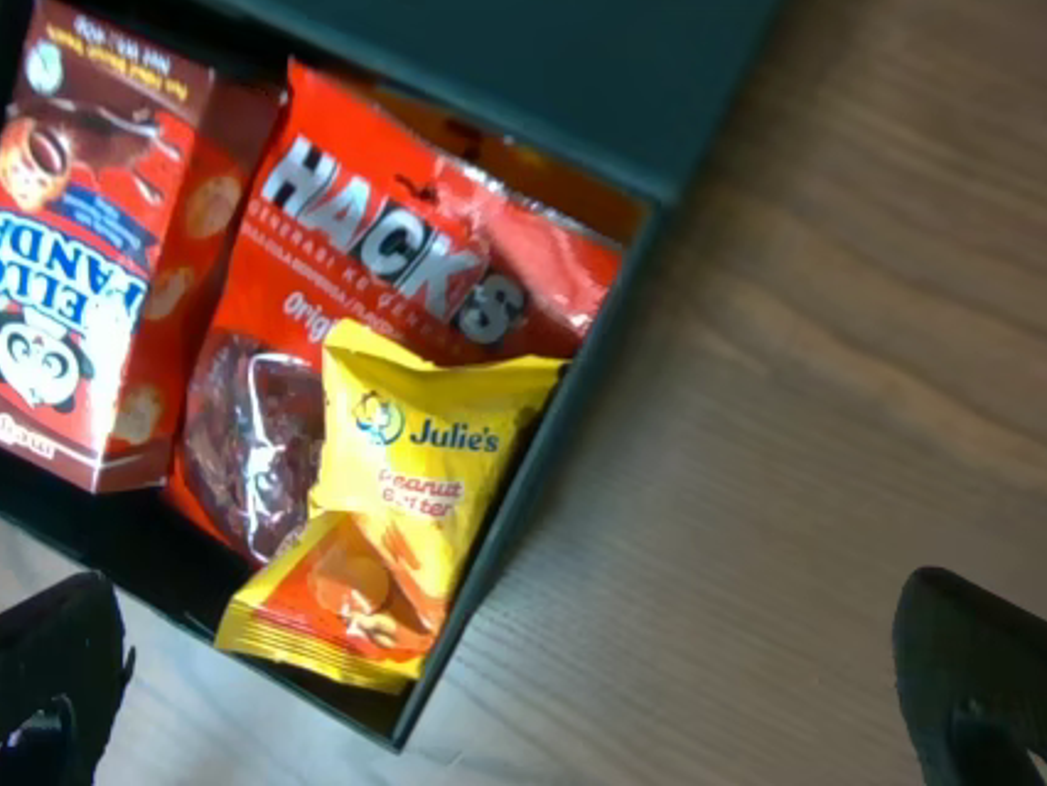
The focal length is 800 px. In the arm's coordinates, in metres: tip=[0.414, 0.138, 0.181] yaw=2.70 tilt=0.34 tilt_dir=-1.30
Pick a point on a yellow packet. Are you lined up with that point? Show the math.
Yellow packet: at (337, 612)
Where the gripper would land: (623, 348)
Gap right in the image ≈ -0.073 m
Gap up in the image ≈ -0.065 m
Image right, in the arm's axes = (cos(yaw), sin(yaw)) = (cos(2.70), sin(2.70)) = (-0.904, 0.427)
Image up, in the arm's axes = (-sin(yaw), cos(yaw)) = (-0.427, -0.904)
Move = gap right × image right + gap up × image up = -0.073 × (-0.904, 0.427) + (-0.065) × (-0.427, -0.904) = (0.094, 0.028) m
Target = tip + move = (0.414, 0.138) + (0.094, 0.028) = (0.508, 0.166) m
Length of the move = √(0.094² + 0.028²) = 0.098 m
Lined up (within 0.02 m)? 0.098 ≥ 0.02, so no
